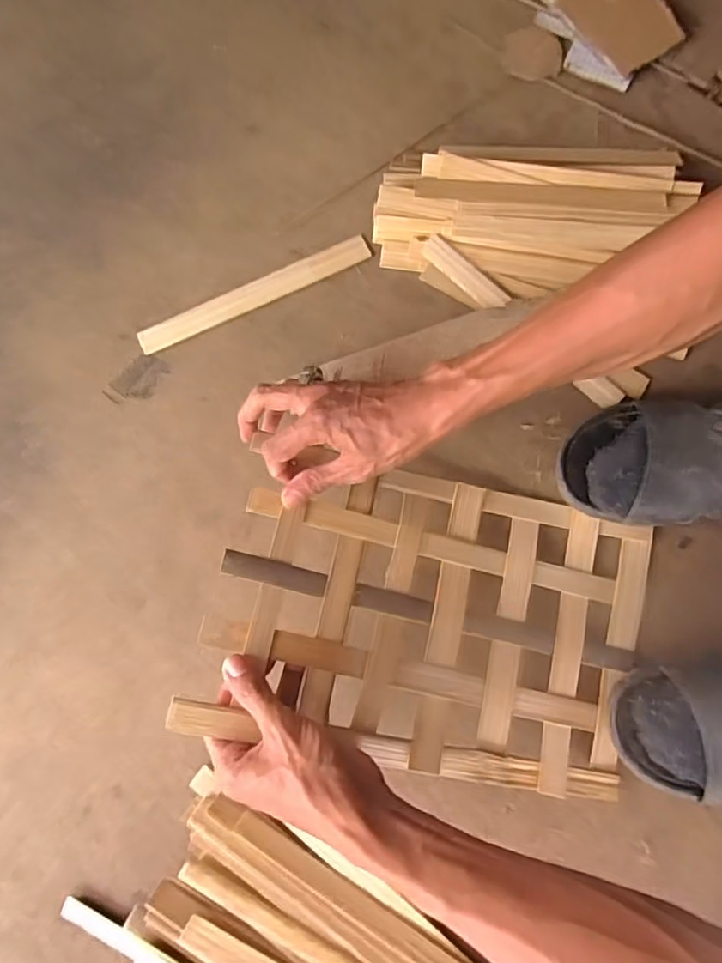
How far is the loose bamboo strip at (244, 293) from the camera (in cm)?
57.1
